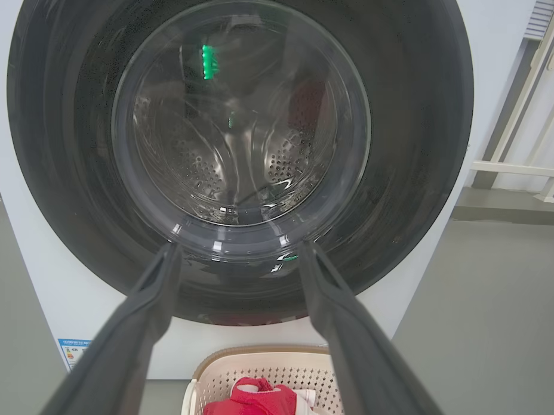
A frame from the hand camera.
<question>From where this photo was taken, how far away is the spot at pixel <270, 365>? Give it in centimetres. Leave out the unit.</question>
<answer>50.0</answer>
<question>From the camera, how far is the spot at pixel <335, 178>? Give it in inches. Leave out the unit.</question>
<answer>15.6</answer>
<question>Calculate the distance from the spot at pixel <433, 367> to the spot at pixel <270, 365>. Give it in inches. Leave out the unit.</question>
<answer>15.8</answer>
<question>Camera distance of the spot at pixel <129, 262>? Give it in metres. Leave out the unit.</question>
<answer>0.365</answer>
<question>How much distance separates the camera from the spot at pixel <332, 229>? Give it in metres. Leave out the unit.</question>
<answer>0.401</answer>
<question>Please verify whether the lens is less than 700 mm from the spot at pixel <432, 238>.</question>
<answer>Yep</answer>
